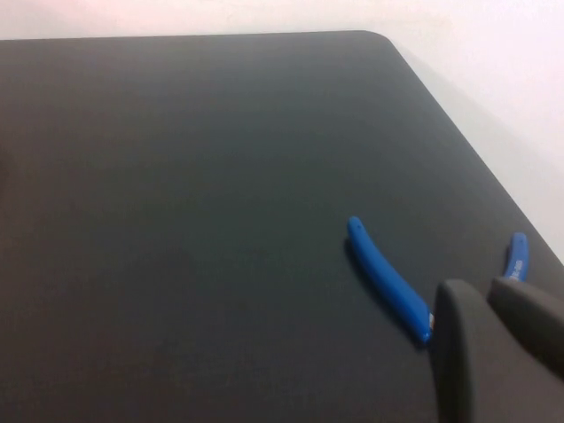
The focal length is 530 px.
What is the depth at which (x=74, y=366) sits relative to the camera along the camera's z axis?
22.4 cm

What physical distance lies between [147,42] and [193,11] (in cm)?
5.7

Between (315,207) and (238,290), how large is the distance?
0.259 feet

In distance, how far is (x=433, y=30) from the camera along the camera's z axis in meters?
0.522

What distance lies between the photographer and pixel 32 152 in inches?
13.41

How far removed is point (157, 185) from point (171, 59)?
185mm

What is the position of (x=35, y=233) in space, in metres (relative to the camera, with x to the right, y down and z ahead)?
(-0.130, 0.012, 0.283)

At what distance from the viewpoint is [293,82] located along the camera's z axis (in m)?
0.445

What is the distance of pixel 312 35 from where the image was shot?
0.534 metres

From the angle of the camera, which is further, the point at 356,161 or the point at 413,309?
the point at 356,161

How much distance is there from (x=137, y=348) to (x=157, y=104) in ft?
0.725

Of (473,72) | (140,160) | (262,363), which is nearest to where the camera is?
(262,363)

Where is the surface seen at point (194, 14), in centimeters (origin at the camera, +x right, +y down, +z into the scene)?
(-8.4, -18.9, 51.6)

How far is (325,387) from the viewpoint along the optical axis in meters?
0.225

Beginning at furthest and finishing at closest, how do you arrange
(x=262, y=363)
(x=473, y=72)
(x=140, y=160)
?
1. (x=473, y=72)
2. (x=140, y=160)
3. (x=262, y=363)

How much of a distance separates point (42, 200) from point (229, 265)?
118 millimetres

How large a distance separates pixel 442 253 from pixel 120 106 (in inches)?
9.86

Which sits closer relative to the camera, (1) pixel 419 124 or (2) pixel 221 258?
(2) pixel 221 258

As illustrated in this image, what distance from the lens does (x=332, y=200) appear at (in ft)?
1.058

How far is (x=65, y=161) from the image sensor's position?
336 millimetres

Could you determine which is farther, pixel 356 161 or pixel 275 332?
pixel 356 161

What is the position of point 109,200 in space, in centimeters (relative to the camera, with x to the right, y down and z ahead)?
(-10.0, -0.6, 30.9)

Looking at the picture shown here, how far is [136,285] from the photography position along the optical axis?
0.261 m
